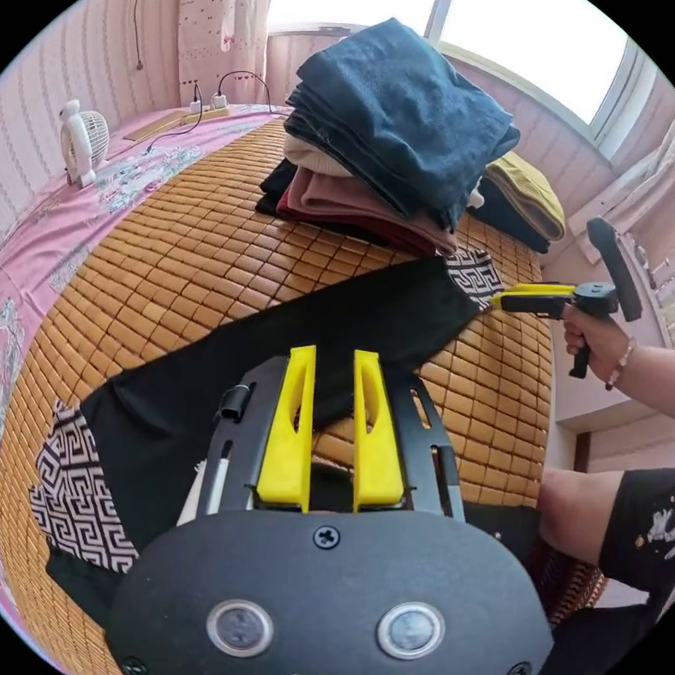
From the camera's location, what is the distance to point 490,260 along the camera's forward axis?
0.321 metres

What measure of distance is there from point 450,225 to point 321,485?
0.285 m

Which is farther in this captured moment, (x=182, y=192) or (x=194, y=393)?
(x=182, y=192)

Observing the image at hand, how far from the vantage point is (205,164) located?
37.3 cm

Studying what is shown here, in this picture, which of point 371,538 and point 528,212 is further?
point 528,212

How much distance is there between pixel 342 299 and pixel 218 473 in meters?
0.215

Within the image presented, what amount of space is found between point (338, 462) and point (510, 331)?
10.85 inches

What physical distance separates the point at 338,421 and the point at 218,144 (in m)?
0.640

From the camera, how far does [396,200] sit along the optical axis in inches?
7.99

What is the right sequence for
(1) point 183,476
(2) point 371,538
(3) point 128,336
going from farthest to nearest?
(3) point 128,336 → (1) point 183,476 → (2) point 371,538

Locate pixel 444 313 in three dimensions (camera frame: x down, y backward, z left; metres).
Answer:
(-0.029, -0.265, -0.125)

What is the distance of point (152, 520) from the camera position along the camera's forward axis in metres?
0.134

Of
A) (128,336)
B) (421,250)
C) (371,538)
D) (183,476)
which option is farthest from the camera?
(421,250)

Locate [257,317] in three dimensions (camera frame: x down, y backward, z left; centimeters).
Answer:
(-2.1, -23.7, 8.1)

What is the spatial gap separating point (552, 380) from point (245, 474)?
1.259ft

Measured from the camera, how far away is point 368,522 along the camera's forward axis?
0.046m

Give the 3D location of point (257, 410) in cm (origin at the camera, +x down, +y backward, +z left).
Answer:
(2.6, -8.1, 2.9)

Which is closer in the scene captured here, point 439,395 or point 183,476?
point 183,476

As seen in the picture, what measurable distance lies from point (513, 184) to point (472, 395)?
0.353 meters

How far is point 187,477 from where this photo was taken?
15.9 centimetres

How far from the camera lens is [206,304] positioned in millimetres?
240

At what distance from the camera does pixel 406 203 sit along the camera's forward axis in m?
0.205

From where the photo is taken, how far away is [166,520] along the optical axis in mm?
138
